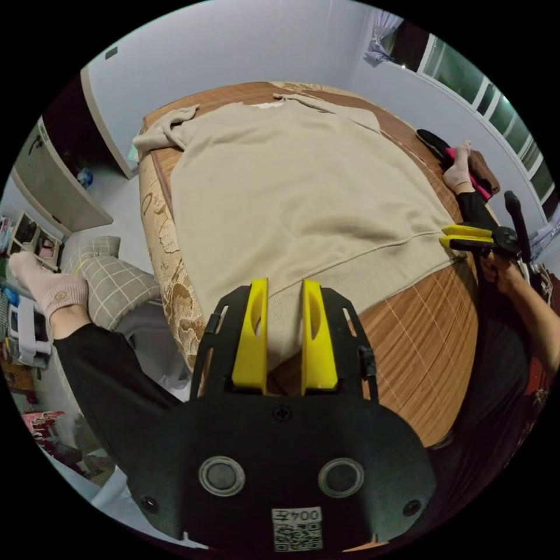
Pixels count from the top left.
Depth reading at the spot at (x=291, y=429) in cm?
4.2
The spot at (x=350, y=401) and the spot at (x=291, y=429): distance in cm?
2.3
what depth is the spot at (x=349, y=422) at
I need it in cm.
4.2
